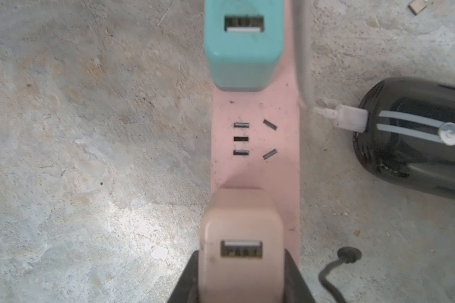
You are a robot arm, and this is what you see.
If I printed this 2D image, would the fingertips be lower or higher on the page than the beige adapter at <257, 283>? higher
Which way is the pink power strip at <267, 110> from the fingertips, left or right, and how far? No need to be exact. right: 1 cm
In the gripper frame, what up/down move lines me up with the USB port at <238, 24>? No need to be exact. up: 8 cm
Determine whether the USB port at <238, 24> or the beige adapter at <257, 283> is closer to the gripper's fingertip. the beige adapter
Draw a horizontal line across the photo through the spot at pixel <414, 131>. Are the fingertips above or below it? below
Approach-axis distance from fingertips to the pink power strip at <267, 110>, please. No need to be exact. 4 cm
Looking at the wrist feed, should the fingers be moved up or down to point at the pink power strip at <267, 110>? up
